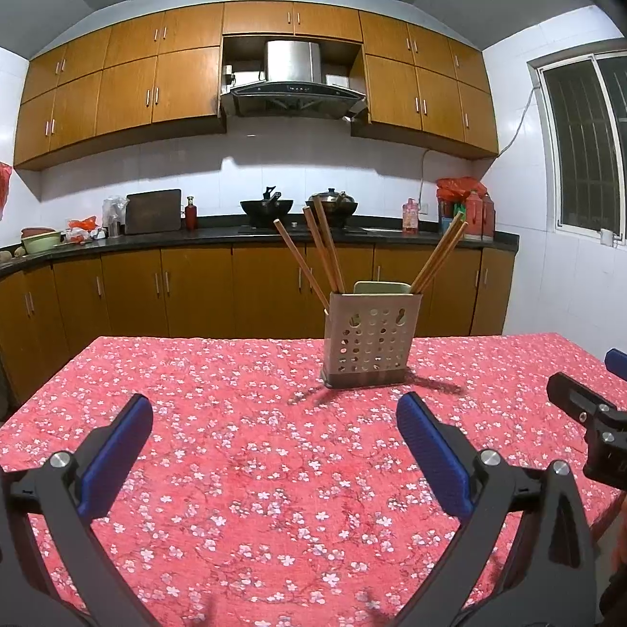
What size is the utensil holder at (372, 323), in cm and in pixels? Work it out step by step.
Real size ≈ 15.8 cm
Edge pixels: (367, 386), (375, 281)
Size in pixels = √((375 − 367)² + (386 − 281)²) = 105 px
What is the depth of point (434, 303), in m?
1.646
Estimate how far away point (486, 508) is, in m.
0.047
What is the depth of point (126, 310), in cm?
154.1
